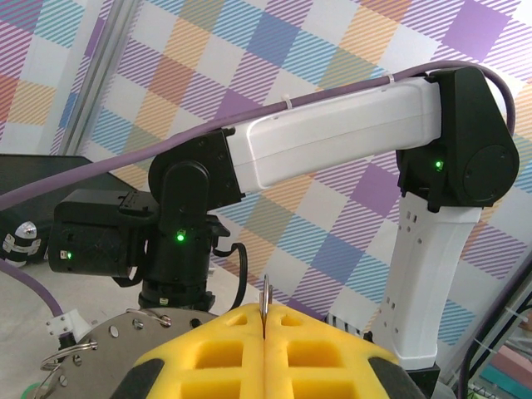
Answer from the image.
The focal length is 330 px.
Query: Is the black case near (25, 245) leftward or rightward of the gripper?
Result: Left.
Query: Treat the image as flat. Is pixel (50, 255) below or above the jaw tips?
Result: Above.
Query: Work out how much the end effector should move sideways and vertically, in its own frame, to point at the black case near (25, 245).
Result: 28.9 cm to the left, 15.1 cm down.
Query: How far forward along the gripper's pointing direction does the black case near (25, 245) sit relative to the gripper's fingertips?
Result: 26.4 cm.
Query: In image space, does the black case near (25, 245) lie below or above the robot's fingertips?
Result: Above.
